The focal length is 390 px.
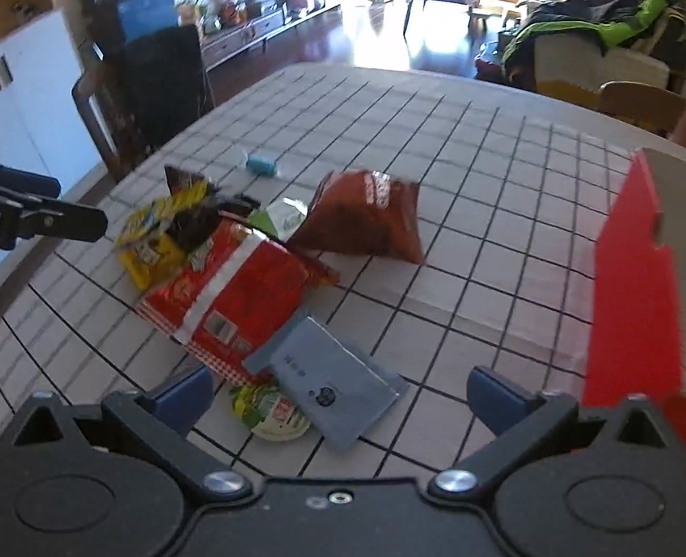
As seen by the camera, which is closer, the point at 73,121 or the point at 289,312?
the point at 289,312

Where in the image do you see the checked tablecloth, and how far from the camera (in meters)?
[483,192], 0.351 meters

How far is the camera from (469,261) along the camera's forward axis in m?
0.300

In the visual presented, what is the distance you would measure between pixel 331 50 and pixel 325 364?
3.230 metres

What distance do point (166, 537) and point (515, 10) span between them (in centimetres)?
418.6

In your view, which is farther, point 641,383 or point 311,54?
point 311,54

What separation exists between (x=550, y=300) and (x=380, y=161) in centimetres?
22.0

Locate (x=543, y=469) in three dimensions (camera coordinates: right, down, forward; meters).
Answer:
(0.035, 0.033, 0.056)

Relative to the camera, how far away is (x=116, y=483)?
0.163 feet

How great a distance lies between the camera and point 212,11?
2.363 meters

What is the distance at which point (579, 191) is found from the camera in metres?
0.347

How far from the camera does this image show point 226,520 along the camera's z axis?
0.156 ft

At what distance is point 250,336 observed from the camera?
0.796 ft

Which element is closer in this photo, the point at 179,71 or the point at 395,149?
the point at 395,149

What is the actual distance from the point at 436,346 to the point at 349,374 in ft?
0.211

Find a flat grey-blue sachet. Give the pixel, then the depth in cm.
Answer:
(335, 382), 22.5 cm

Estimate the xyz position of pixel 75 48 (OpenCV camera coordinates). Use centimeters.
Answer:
(-130.3, -111.8, 133.8)

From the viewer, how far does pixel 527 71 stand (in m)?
1.568

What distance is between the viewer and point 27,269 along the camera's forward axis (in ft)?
4.692
